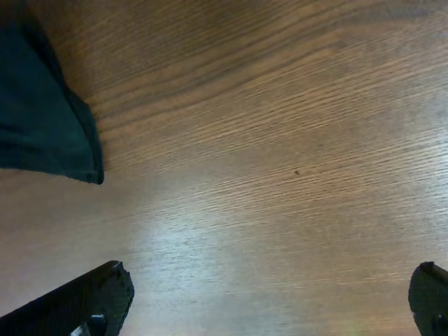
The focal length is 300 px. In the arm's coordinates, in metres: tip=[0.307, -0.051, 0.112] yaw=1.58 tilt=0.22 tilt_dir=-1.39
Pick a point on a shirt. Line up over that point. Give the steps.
Shirt: pixel (25, 111)
Where the gripper would land: (310, 139)
Offset right in the image ≈ -0.229 m
Offset up in the image ≈ 0.004 m
Image right, in the arm's axes = (cos(yaw), sin(yaw)) = (cos(1.58), sin(1.58)) = (-0.009, 1.000)
Image up, in the arm's axes = (-sin(yaw), cos(yaw)) = (-1.000, -0.009)
Move = offset right × image right + offset up × image up = -0.229 × (-0.009, 1.000) + 0.004 × (-1.000, -0.009) = (-0.002, -0.229) m
Goal = tip + move = (0.307, -0.051) + (-0.002, -0.229) = (0.305, -0.280) m
Distance to move = √((-0.002)² + (-0.229)²) = 0.229 m
Already lined up (within 0.02 m)? 0.229 ≥ 0.02, so no
